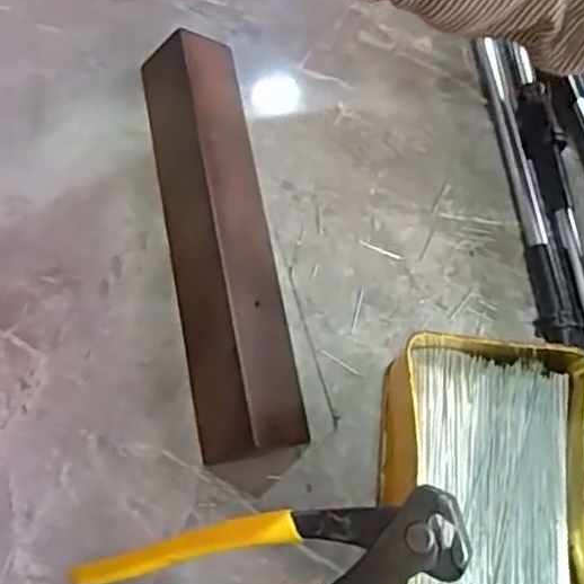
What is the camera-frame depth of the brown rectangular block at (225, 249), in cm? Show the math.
Edge pixels: (179, 30), (258, 459)
True span parallel to the image plane ≈ 21.4 cm
Span in pixels = √((258 - 179)² + (459 - 30)²) = 436 px
Focal length ≈ 720 px
Distance from the camera = focal length · true span / span in pixels = 720 · 21.4 / 436 = 35.3 cm
